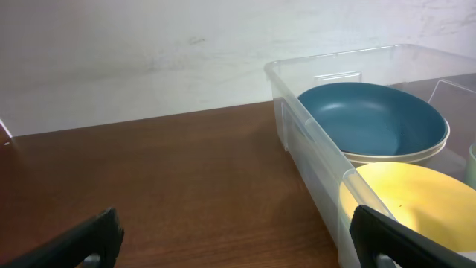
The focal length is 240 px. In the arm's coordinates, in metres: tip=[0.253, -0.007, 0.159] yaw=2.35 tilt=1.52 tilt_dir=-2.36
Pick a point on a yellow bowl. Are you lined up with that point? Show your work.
Yellow bowl: at (428, 200)
Going straight down, the gripper lands: below the picture
Error right in the picture ≈ 0.185 m
Error up in the picture ≈ 0.116 m
Picture right, in the arm's axes = (cos(yaw), sin(yaw)) = (cos(2.35), sin(2.35)) = (-0.703, 0.711)
Picture up, in the arm's axes = (-sin(yaw), cos(yaw)) = (-0.711, -0.703)
Move = error right × picture right + error up × picture up = 0.185 × (-0.703, 0.711) + 0.116 × (-0.711, -0.703) = (-0.213, 0.050) m
Target = tip + move = (0.253, -0.007) + (-0.213, 0.050) = (0.040, 0.043) m
Length of the move = √((-0.213)² + 0.050²) = 0.219 m
Lined up (within 0.02 m)? 0.219 ≥ 0.02, so no
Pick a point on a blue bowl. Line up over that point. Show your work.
Blue bowl: at (377, 121)
Going straight down, the gripper lands: below the picture
Error right in the picture ≈ 0.223 m
Error up in the picture ≈ 0.300 m
Picture right, in the arm's axes = (cos(yaw), sin(yaw)) = (cos(2.35), sin(2.35)) = (-0.703, 0.711)
Picture up, in the arm's axes = (-sin(yaw), cos(yaw)) = (-0.711, -0.703)
Move = error right × picture right + error up × picture up = 0.223 × (-0.703, 0.711) + 0.300 × (-0.711, -0.703) = (-0.370, -0.052) m
Target = tip + move = (0.253, -0.007) + (-0.370, -0.052) = (-0.117, -0.059) m
Length of the move = √((-0.370)² + (-0.052)²) = 0.374 m
Lined up before moving (within 0.02 m)? 0.374 ≥ 0.02, so no
